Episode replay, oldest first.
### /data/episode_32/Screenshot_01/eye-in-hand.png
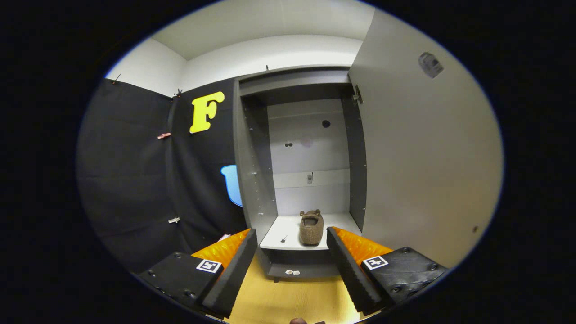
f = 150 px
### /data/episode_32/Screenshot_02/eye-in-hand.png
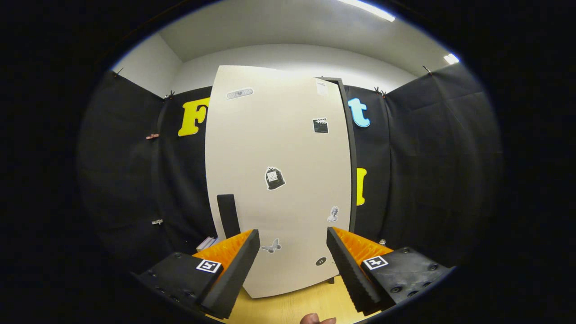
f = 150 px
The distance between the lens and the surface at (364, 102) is 0.906 meters.
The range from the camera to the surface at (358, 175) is 0.881 meters.
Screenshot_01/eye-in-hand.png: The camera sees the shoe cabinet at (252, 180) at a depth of 0.466 meters.
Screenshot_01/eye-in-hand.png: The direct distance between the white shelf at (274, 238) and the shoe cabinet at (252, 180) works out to 0.245 meters.
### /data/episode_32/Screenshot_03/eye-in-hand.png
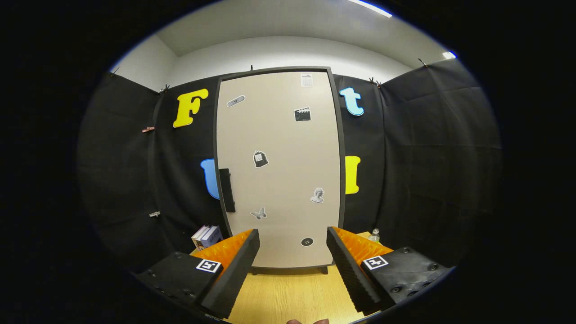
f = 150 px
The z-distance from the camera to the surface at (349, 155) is 0.993 meters.
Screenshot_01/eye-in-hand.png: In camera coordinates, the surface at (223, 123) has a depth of 0.852 meters.
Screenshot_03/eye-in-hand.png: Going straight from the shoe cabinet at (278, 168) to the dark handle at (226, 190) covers 0.168 meters.
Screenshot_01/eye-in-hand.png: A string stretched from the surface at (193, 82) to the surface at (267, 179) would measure 1.263 meters.
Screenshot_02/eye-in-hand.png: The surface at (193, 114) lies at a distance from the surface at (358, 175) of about 1.269 meters.
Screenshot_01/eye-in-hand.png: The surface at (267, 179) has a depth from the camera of 0.608 meters.
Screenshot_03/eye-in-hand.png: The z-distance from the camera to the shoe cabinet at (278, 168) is 0.393 meters.
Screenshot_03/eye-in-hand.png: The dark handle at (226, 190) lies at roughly 0.392 meters from the camera.
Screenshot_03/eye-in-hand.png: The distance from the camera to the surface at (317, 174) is 0.395 meters.
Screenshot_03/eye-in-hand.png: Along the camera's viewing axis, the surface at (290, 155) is 0.390 meters out.
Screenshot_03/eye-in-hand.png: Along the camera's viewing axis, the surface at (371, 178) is 1.011 meters out.
